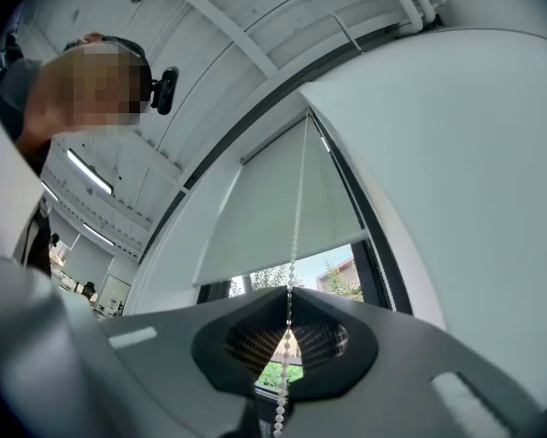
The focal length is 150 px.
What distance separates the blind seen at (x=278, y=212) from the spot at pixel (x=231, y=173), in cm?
around 77.1 cm

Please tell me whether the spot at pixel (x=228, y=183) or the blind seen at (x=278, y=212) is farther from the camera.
the spot at pixel (x=228, y=183)

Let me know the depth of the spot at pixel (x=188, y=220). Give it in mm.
around 719 mm

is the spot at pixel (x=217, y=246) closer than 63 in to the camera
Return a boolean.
true

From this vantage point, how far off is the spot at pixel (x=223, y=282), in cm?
around 70.4 cm

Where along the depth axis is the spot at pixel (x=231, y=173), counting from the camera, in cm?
around 112.3 cm

